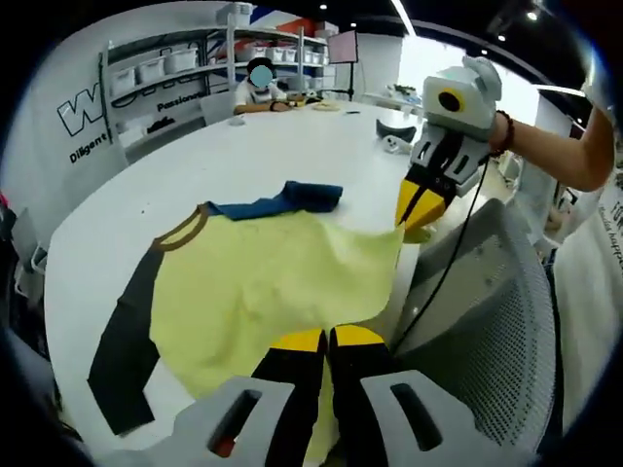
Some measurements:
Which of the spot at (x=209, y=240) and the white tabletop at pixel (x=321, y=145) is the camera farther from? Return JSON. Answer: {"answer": "white tabletop at pixel (x=321, y=145)"}
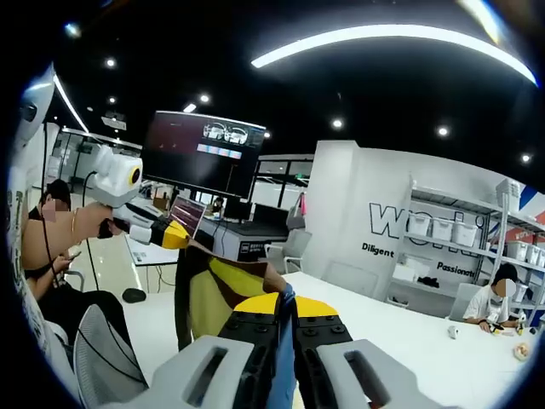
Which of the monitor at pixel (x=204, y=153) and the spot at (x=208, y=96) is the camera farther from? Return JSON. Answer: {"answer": "spot at (x=208, y=96)"}
